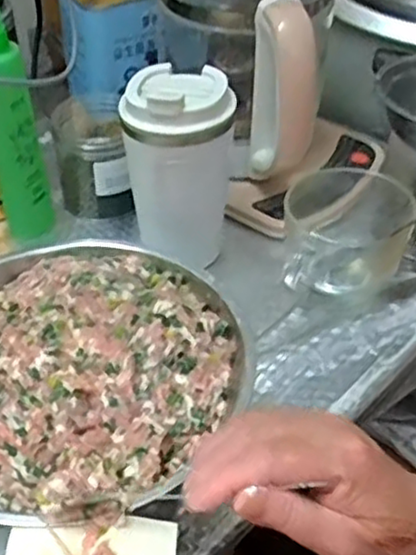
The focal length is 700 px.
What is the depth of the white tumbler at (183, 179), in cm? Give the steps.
Opposite edges: (207, 65), (194, 269)
True size ≈ 16.4 cm
Apparent size = √((207 − 194)² + (269 − 65)²) = 204 px
Depth = focal length × true size / apparent size = 700 × 16.4 / 204 = 56.3 cm
